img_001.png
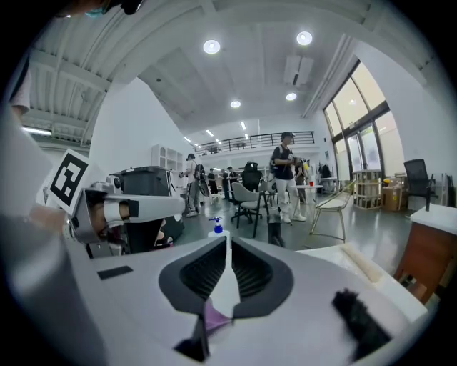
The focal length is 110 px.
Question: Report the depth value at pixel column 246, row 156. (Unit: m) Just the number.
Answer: 5.88

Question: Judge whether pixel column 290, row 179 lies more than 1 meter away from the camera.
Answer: Yes

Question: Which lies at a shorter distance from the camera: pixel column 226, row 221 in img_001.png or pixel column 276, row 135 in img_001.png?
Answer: pixel column 226, row 221 in img_001.png

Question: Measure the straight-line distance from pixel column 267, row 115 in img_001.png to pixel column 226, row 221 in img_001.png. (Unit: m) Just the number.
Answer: 6.42

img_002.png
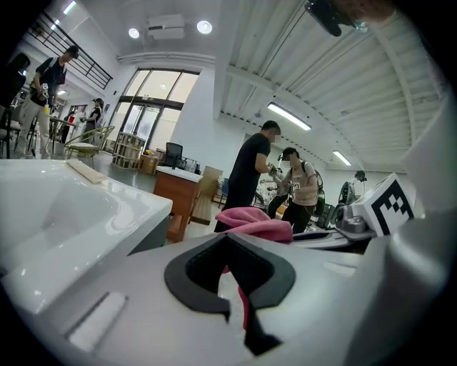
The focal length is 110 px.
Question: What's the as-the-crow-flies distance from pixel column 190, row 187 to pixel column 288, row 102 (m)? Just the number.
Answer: 2.49

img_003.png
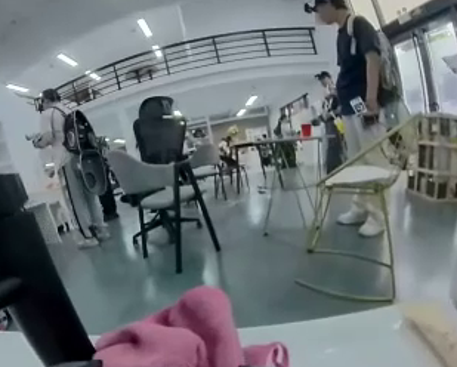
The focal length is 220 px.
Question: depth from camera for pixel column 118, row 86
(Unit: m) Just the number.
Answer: 5.60

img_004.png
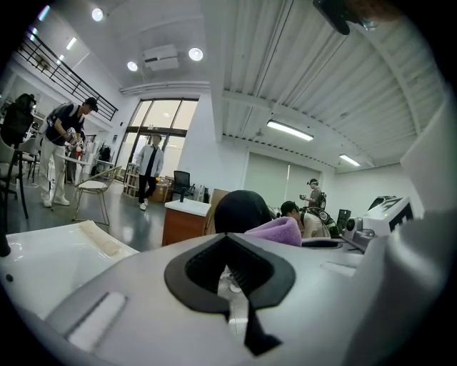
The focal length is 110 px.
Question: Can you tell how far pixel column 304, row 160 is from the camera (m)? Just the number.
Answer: 3.85

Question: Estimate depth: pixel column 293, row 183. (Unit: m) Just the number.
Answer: 3.88

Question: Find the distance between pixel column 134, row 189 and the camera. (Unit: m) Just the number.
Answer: 2.32

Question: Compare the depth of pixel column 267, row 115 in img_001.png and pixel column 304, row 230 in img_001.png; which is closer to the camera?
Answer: pixel column 304, row 230 in img_001.png

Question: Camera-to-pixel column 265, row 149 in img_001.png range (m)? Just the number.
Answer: 5.50

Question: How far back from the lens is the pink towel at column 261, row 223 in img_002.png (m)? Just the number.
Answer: 0.14

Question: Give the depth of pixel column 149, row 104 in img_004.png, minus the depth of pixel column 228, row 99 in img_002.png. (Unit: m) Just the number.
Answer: 1.46

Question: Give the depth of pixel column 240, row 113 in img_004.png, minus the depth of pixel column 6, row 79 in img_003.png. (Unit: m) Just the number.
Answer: -2.44

